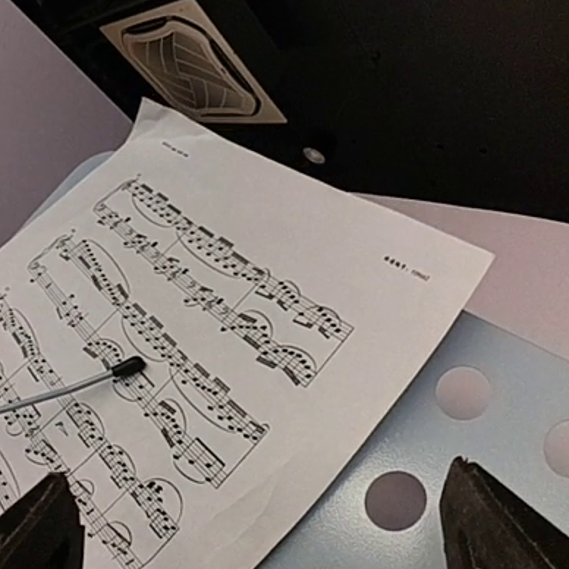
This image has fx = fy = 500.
forward gap from the jaw tips along the gripper's pointing direction to the white sheet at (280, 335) = 8.9 cm
the white sheet sideways distance from gripper = Right by 0.8 cm
